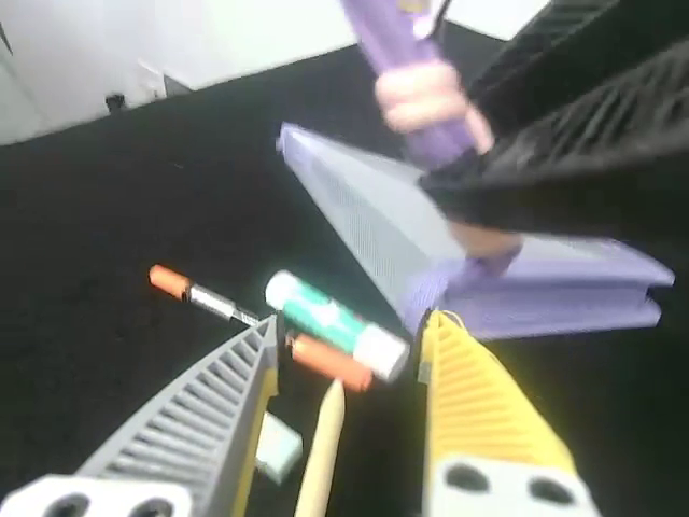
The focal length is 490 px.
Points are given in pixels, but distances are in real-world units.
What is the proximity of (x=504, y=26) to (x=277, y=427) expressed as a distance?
645 millimetres

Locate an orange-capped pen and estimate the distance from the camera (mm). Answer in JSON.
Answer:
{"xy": [206, 301], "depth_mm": 280}

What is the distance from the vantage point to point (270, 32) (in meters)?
0.971

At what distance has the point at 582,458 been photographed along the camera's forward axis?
21.8 cm

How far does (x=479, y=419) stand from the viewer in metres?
0.091

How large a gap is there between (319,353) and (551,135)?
18.8cm

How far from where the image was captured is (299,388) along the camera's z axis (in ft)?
0.799

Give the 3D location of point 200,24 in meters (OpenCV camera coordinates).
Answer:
(-0.302, -0.521, 1.126)

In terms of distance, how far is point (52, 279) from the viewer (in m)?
0.297

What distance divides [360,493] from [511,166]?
0.170 m

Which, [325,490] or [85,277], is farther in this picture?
[85,277]

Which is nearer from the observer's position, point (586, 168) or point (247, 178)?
point (586, 168)

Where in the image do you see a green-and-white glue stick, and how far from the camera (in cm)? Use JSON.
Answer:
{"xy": [333, 323], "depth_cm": 25.7}

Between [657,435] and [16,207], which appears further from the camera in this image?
[16,207]

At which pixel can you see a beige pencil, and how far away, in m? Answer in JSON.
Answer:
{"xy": [320, 452], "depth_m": 0.212}

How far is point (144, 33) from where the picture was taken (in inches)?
50.89

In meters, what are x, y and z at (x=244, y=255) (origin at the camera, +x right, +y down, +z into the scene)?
(-0.057, 0.002, 0.319)

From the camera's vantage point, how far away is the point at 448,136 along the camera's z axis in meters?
0.096

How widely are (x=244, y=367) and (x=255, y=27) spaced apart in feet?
3.362

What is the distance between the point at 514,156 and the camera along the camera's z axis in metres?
0.084
